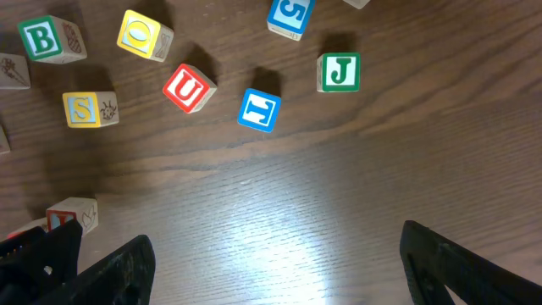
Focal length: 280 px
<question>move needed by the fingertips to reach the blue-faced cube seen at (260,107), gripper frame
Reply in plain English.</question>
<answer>To get to the blue-faced cube seen at (260,107): 7 mm left, 10 mm up and 150 mm forward.</answer>
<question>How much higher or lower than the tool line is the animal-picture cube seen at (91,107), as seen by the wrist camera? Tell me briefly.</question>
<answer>About 9 mm up.</answer>
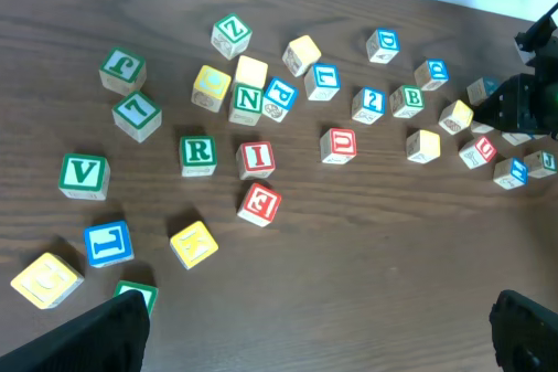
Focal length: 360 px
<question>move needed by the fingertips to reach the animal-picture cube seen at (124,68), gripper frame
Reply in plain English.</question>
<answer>To get to the animal-picture cube seen at (124,68): 176 mm left, 24 mm up and 267 mm forward.</answer>
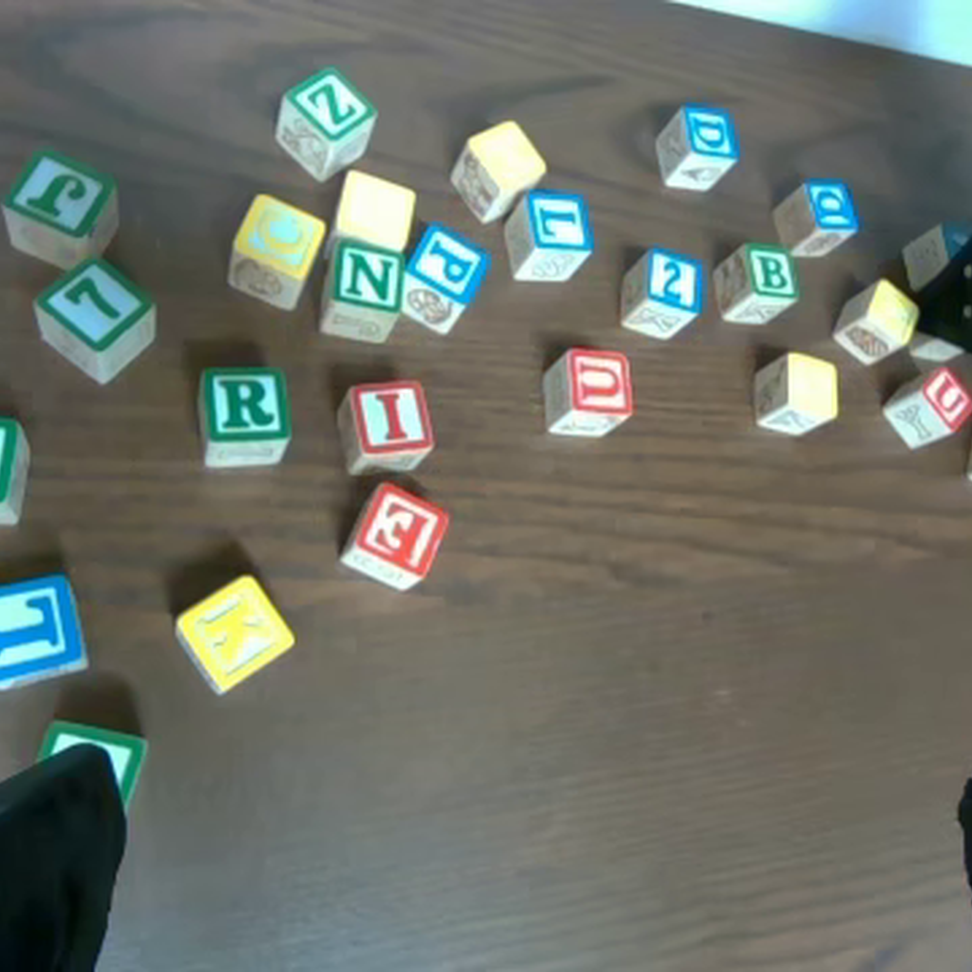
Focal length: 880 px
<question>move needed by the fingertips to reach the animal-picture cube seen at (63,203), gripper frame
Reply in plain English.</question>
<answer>To get to the animal-picture cube seen at (63,203): 176 mm left, 24 mm up and 267 mm forward.</answer>
